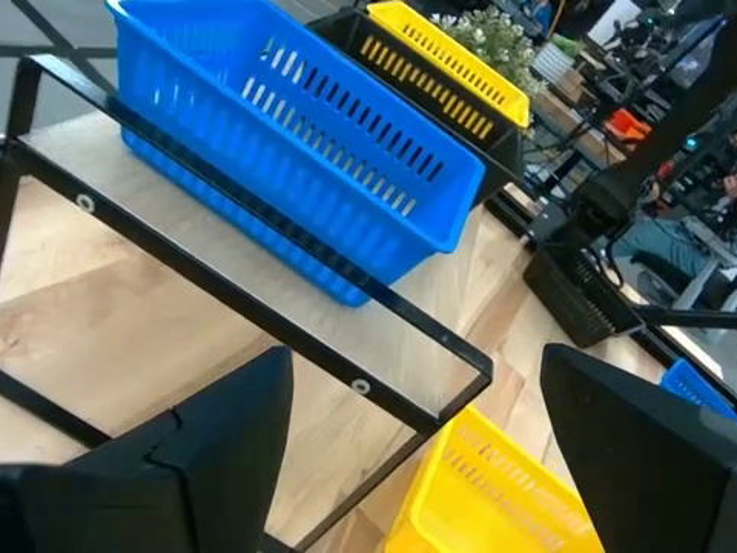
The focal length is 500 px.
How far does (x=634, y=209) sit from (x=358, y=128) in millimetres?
536

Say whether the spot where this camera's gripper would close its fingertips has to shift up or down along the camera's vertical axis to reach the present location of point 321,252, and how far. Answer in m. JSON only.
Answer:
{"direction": "up", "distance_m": 0.029}

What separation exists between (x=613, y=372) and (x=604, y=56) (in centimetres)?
256.5

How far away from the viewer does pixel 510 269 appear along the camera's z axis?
0.693 m

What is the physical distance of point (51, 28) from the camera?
1875 mm

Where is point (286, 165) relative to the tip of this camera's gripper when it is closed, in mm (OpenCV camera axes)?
(-44, -65, 90)

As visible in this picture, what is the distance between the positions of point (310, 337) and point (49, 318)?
0.648ft

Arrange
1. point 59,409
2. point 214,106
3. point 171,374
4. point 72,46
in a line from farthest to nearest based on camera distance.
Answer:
point 72,46
point 171,374
point 59,409
point 214,106

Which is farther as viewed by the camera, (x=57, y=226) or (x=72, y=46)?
(x=72, y=46)

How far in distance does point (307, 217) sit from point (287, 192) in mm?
13

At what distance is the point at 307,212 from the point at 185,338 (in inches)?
7.12

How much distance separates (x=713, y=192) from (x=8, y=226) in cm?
291.8

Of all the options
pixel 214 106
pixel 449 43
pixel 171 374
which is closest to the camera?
pixel 214 106

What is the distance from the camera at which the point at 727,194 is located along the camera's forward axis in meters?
2.377

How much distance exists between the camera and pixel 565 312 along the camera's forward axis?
2.145 ft

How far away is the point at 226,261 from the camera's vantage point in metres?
0.201

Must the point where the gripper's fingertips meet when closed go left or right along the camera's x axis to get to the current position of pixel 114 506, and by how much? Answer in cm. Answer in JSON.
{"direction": "left", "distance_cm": 3.5}

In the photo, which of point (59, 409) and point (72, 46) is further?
point (72, 46)

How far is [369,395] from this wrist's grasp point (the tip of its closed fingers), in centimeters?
9.9

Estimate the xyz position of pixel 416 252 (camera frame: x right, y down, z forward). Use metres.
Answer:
(0.019, -0.009, 0.199)

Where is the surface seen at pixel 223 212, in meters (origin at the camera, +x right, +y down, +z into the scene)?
(-0.063, -0.028, 0.216)

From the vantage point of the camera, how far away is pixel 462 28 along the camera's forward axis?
0.584 m

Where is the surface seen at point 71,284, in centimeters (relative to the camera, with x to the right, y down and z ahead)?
(-19.3, 0.5, 32.2)

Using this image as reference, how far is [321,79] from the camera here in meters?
0.297

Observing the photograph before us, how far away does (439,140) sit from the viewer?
11.25 inches

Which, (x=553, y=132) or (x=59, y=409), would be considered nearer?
(x=59, y=409)

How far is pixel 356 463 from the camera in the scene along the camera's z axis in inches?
13.66
